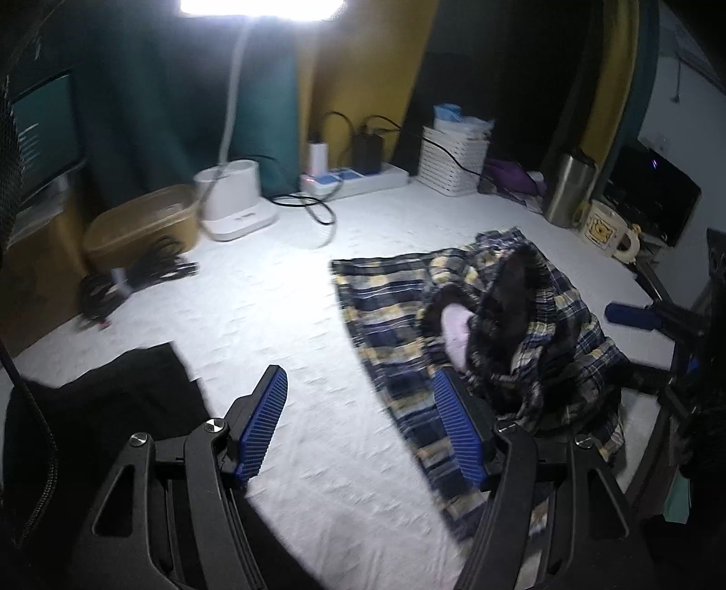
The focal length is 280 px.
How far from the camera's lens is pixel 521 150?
584 mm

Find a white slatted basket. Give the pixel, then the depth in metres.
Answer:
(464, 155), 0.393 metres

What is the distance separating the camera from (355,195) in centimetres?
41.4

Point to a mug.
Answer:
(606, 232)

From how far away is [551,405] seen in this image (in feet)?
0.54

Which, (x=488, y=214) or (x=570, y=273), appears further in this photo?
(x=488, y=214)

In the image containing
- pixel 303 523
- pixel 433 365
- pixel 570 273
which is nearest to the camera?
pixel 303 523

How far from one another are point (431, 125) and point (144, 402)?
0.52m

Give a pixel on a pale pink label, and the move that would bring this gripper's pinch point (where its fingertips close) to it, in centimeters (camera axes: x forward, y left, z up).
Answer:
(454, 331), offset (6.0, -6.8, 1.1)

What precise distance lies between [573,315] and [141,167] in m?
0.54

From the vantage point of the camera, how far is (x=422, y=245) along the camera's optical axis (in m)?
0.33

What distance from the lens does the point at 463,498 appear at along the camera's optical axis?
0.427 feet

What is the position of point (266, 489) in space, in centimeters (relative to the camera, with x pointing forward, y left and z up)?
(13.0, 5.6, -11.3)

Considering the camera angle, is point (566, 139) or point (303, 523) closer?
point (303, 523)

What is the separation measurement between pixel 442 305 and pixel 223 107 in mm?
327

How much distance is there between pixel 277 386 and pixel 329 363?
10.1cm

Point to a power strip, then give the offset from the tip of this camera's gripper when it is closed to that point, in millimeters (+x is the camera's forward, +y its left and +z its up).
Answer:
(359,177), offset (277, 1, 223)

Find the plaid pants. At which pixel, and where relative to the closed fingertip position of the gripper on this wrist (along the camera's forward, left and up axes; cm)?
(395, 309), offset (10.4, -3.0, 2.6)

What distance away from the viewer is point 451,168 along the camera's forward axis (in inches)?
16.22

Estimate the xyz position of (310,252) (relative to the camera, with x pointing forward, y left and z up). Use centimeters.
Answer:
(30.0, 5.4, 5.0)

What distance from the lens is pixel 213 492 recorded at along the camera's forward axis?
4.7 centimetres

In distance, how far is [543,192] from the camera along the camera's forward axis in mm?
476

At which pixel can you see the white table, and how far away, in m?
(282, 318), 0.228 m
